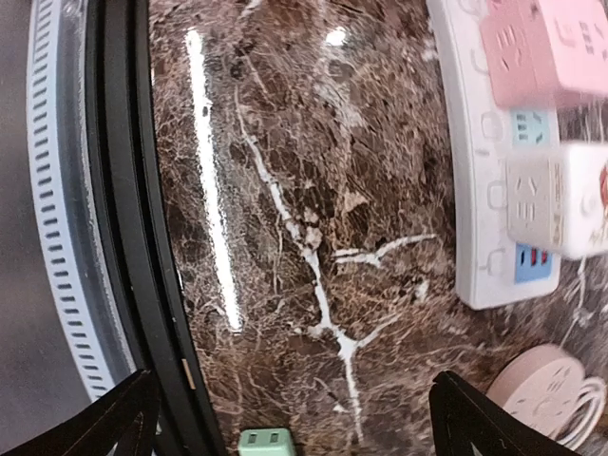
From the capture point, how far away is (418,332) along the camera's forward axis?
217 millimetres

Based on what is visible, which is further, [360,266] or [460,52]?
[360,266]

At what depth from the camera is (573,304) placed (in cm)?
21.0

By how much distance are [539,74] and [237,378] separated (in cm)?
27.4

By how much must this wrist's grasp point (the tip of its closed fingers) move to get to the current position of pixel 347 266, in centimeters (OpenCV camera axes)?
(3.4, -2.7, 11.8)

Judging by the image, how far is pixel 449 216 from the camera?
0.667 feet

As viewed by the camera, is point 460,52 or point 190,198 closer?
point 460,52

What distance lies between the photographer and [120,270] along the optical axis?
0.219 m

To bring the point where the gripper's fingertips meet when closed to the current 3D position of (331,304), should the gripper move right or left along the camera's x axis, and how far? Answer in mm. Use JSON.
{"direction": "right", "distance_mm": 24}

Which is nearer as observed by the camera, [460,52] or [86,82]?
[460,52]

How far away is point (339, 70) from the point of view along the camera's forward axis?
192mm

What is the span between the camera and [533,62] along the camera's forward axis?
11.5cm

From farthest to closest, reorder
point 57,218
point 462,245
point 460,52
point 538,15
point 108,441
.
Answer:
point 57,218 > point 462,245 > point 460,52 > point 538,15 > point 108,441

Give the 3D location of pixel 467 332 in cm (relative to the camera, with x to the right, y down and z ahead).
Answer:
(13.2, 7.8, 21.6)

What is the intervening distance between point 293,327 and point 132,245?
0.129 m

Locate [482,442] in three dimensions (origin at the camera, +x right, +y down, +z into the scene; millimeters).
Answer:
(47, 54, 61)

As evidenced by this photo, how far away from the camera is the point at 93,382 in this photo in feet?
0.772

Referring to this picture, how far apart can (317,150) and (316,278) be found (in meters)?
0.083

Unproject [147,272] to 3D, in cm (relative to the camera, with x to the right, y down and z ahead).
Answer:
(-10.6, 3.1, 21.7)

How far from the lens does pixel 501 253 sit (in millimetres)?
175

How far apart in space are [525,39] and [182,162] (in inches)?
8.53

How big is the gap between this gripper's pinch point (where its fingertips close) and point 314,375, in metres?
0.145

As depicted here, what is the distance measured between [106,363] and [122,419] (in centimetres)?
20.7

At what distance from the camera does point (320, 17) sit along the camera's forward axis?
0.186 meters

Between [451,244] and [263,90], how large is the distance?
162 mm

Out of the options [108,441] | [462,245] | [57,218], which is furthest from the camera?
[57,218]

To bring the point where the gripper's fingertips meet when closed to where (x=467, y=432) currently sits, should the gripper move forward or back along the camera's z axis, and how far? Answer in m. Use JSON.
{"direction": "back", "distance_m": 0.025}
